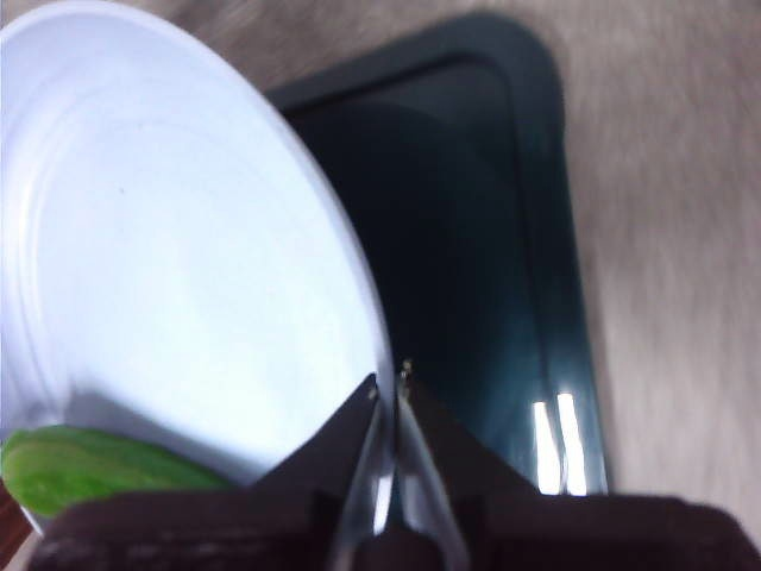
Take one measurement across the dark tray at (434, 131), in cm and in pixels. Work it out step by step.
Real size ≈ 14.6 cm
Opposite edges: (394, 44), (605, 484)
Size in the image = √((605 − 394)² + (484 − 44)²) = 488 px
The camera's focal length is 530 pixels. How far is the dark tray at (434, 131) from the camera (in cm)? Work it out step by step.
Depth = focal length × real size ÷ size in the image = 530 × 14.6 ÷ 488 = 15.9 cm
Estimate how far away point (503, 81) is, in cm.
15.6
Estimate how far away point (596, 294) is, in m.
0.153
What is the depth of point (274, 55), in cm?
19.5
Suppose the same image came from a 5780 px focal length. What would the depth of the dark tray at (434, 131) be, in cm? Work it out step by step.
Depth = focal length × real size ÷ size in the image = 5780 × 14.6 ÷ 488 = 172.9 cm
